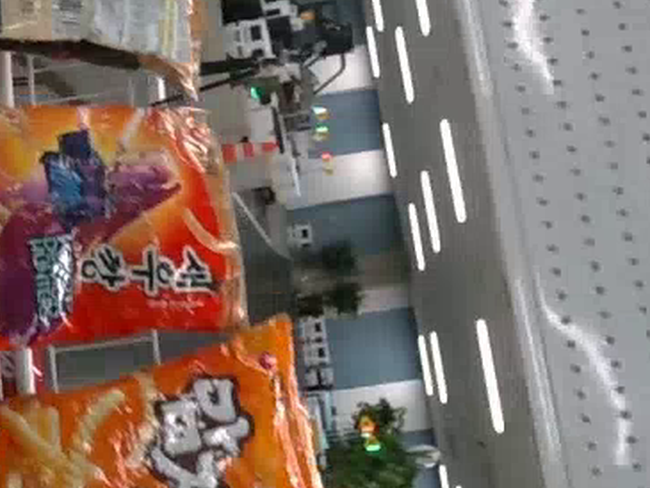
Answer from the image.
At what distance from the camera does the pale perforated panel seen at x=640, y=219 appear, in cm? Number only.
48.0
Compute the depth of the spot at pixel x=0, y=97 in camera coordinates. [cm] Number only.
50.6
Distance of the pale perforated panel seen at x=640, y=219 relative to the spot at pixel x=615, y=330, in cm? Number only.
7.5
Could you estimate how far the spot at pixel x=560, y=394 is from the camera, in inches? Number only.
18.2
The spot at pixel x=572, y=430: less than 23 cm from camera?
No
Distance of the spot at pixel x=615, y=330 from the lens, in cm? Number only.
46.8
